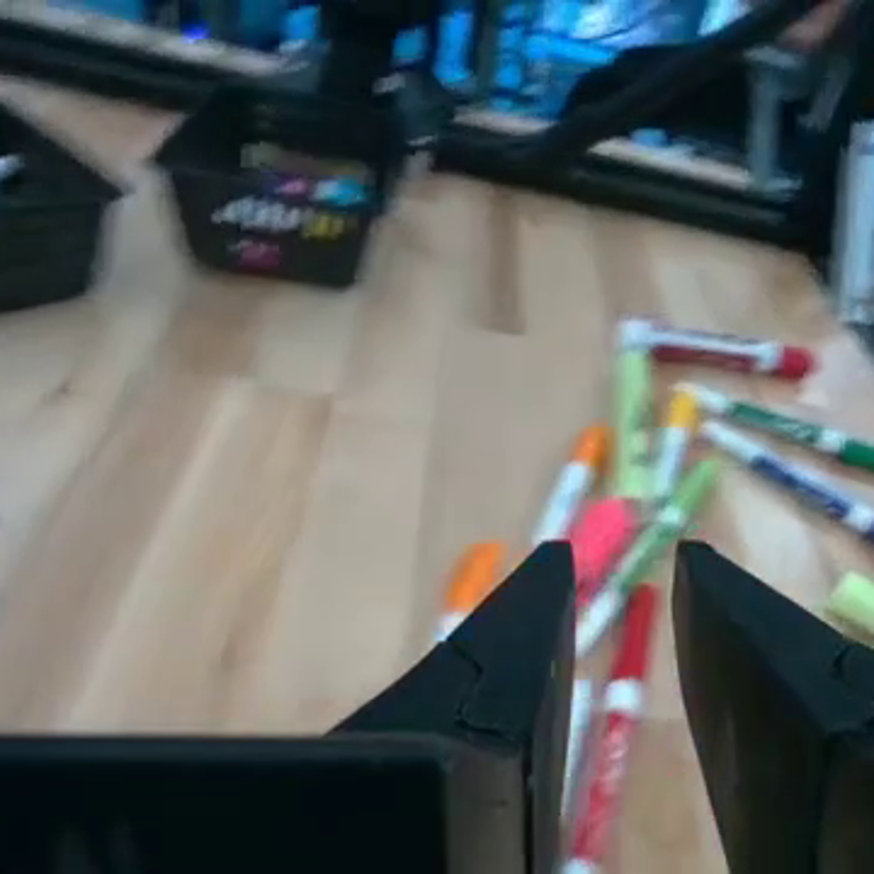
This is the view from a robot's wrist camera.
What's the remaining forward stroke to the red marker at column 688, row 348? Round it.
The approach depth from the fingertips to the red marker at column 688, row 348 is about 33 cm.
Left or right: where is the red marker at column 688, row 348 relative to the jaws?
The red marker at column 688, row 348 lies to the gripper's right.
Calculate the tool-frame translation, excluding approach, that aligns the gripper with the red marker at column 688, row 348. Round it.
To line the gripper up with the red marker at column 688, row 348 in its own frame, it should move 6 cm to the right and 4 cm down.
